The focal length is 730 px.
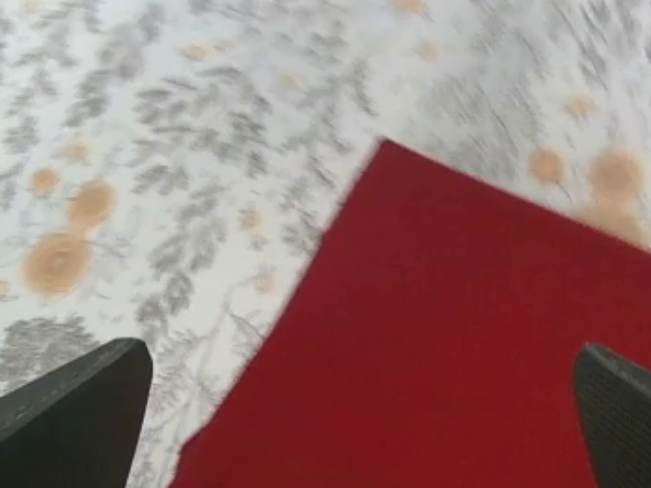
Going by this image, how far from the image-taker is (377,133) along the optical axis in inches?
17.37

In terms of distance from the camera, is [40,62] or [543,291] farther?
[40,62]

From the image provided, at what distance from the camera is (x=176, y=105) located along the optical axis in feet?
1.550

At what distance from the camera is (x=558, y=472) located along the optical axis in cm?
32.6

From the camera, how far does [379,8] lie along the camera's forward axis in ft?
1.569

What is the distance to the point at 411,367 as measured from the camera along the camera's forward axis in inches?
14.29

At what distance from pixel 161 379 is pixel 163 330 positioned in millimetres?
28

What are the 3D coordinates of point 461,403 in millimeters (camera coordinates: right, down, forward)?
(66, 77, 349)

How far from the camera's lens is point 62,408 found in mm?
111

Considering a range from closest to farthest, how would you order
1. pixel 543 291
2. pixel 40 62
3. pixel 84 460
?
pixel 84 460
pixel 543 291
pixel 40 62

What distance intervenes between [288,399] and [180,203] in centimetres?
14.2

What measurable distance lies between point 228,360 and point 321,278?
0.067 metres

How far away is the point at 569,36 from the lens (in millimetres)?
448

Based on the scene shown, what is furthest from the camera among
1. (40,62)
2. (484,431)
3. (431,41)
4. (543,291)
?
(40,62)

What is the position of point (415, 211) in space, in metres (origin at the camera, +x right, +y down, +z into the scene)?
(0.050, -0.018, 0.407)

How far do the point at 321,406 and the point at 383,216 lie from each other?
0.366ft

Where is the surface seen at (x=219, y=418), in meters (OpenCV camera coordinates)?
(-0.055, 0.090, 0.379)

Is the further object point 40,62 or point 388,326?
point 40,62

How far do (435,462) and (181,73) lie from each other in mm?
294

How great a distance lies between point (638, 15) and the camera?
0.446 metres

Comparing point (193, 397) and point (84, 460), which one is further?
point (193, 397)

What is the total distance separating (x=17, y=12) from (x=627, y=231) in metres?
0.433

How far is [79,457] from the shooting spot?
4.61 inches
